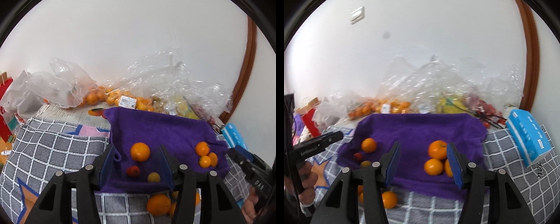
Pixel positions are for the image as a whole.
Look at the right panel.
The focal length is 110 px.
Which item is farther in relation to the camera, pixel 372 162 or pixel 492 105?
pixel 492 105

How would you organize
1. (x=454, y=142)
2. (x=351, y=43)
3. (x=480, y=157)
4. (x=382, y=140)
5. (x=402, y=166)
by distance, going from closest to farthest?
1. (x=480, y=157)
2. (x=402, y=166)
3. (x=454, y=142)
4. (x=382, y=140)
5. (x=351, y=43)

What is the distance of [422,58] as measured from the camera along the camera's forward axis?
36.7 centimetres

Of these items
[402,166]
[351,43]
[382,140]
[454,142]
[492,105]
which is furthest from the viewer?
[351,43]

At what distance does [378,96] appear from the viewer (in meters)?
0.417

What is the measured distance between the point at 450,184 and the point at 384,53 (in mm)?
488

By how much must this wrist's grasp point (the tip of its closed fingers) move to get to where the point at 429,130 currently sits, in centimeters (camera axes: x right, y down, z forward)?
(1.4, 0.2, 17.0)

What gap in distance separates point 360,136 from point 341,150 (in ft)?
0.265

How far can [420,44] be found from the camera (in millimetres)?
337

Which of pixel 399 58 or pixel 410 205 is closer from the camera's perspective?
pixel 410 205

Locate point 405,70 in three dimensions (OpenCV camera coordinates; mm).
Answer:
(-67, -165, 344)

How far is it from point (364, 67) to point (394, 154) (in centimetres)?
49.6

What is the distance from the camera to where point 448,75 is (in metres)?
0.300

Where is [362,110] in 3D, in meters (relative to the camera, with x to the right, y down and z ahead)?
(-0.283, -0.028, 0.426)

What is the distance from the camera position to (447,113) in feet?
1.062

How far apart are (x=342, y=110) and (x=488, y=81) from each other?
588 millimetres

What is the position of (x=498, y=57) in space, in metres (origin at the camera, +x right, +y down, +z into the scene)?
(0.304, -0.246, 0.300)

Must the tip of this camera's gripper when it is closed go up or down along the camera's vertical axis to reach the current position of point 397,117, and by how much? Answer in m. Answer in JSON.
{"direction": "up", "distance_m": 0.036}

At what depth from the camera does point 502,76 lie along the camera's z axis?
0.313 meters

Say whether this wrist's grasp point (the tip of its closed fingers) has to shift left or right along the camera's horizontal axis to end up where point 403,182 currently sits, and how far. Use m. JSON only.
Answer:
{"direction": "left", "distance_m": 0.037}

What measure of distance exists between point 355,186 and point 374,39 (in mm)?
505

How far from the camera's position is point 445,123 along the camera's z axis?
0.982 feet

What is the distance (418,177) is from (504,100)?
403 mm

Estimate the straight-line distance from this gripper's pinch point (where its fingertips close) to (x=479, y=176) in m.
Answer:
0.080

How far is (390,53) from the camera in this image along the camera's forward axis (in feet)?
1.200

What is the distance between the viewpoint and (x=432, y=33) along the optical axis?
305 millimetres
